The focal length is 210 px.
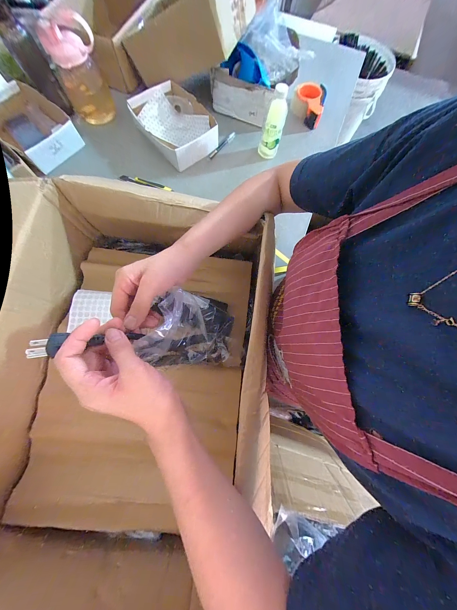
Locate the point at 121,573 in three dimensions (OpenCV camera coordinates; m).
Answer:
(-0.144, 0.360, 0.281)

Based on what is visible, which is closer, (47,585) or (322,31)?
(47,585)

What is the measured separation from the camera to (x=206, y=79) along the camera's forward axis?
0.612 metres

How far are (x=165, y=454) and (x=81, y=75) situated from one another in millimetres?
992

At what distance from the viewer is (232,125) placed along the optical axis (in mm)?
708

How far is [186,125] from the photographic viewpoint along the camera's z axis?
2.196 feet

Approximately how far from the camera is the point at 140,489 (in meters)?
0.338

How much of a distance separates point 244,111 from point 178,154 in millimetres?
279

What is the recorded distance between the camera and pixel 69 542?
31.6cm

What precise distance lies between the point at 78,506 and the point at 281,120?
91.8 centimetres

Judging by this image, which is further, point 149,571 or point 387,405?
point 149,571

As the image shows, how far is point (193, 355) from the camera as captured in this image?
1.009 feet

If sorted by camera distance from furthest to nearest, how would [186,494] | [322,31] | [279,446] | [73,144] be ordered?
1. [322,31]
2. [73,144]
3. [279,446]
4. [186,494]

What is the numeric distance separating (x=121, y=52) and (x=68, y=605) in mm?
1206

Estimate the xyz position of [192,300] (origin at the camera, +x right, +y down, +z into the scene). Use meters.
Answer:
(-0.059, -0.007, 0.333)

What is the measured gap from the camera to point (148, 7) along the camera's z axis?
21.64 inches

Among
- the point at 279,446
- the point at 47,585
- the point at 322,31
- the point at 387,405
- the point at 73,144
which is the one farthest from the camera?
the point at 322,31

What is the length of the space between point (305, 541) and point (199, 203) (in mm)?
575

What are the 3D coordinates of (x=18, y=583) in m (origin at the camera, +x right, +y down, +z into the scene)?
(-0.256, 0.339, 0.255)

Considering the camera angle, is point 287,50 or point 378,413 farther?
point 287,50

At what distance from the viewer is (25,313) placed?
34.3cm

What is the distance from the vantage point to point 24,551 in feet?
0.969

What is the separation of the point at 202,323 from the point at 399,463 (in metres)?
0.254
